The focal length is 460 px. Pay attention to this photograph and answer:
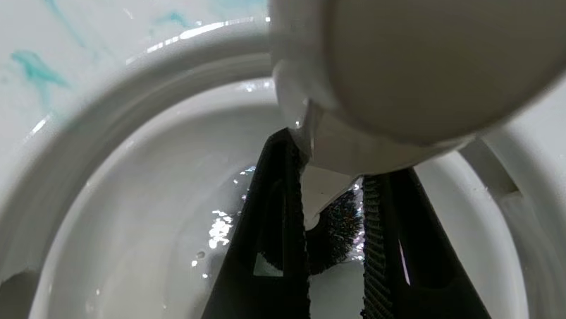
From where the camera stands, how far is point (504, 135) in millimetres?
215

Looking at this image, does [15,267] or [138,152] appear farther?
[138,152]

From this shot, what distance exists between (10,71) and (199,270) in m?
0.198

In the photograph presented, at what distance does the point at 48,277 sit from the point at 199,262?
112mm

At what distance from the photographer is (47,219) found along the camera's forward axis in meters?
0.237

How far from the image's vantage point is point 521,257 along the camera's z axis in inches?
10.39

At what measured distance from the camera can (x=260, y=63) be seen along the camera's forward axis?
244 millimetres

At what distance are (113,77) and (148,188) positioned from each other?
10.6 cm

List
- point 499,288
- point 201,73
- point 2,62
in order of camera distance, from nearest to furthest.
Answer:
point 2,62
point 201,73
point 499,288

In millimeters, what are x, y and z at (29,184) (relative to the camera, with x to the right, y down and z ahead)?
(-115, 11, 204)

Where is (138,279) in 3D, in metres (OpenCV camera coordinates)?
(-0.101, 0.083, 0.313)

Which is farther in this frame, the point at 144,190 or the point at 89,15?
the point at 144,190

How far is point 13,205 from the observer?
0.201 m

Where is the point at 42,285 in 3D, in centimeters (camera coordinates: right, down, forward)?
(-13.5, 7.0, 25.2)

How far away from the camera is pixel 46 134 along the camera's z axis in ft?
0.657

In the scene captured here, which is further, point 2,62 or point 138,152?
point 138,152

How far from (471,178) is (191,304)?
214 millimetres

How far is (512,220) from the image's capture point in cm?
26.4

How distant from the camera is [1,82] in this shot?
0.199 m

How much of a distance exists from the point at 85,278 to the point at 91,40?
154 mm

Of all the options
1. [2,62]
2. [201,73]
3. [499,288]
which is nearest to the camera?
[2,62]

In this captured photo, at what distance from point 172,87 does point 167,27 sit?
0.135ft

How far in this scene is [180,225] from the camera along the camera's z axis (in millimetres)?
329
